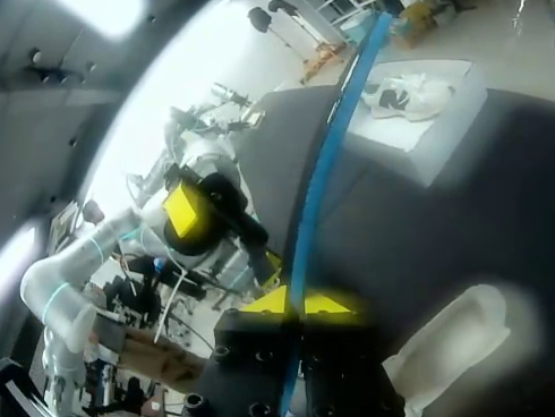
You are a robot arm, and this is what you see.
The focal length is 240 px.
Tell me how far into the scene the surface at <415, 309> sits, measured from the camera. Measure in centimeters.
The surface at <415, 309> appears at a camera distance of 29.9 centimetres.
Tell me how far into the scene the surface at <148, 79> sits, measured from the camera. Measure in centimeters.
The surface at <148, 79> appears at a camera distance of 340.8 centimetres.
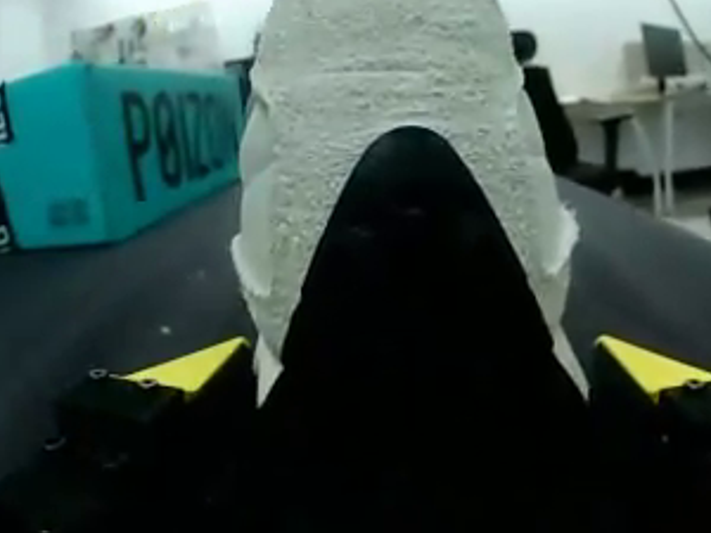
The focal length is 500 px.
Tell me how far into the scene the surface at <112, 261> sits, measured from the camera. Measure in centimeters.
The surface at <112, 261> appears at a camera distance of 35.3 centimetres.
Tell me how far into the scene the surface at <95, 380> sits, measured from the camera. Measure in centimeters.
The surface at <95, 380> appears at a camera distance of 8.5 centimetres.
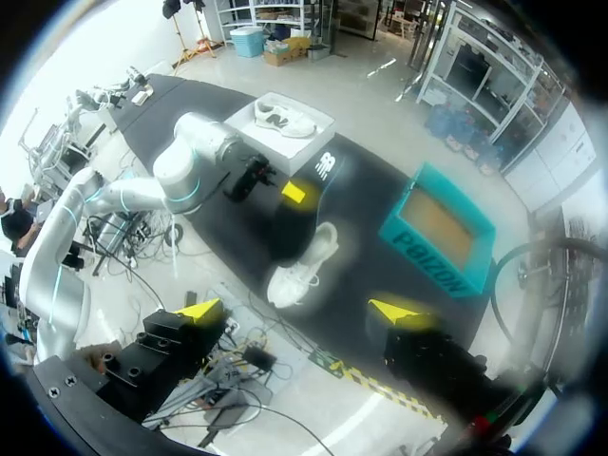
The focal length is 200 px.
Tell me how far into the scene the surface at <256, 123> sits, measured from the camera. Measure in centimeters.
The surface at <256, 123> appears at a camera distance of 81.7 centimetres.
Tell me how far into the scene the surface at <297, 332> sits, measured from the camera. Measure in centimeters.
The surface at <297, 332> appears at a camera distance of 120.5 centimetres.
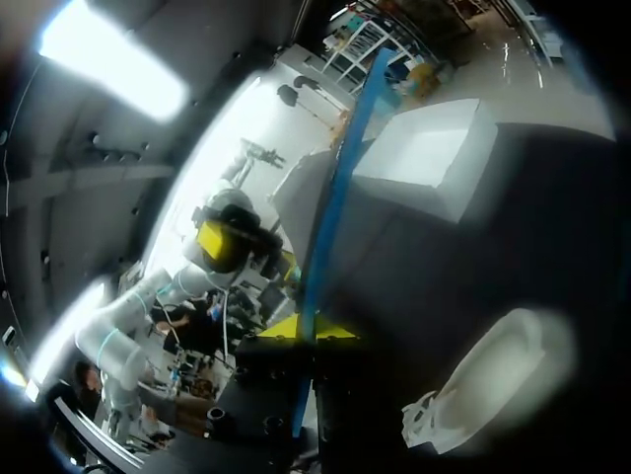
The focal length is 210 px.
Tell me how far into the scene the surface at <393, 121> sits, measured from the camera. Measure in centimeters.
The surface at <393, 121> appears at a camera distance of 56.3 centimetres.
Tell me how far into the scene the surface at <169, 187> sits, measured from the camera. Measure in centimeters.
The surface at <169, 187> appears at a camera distance of 358.1 centimetres.
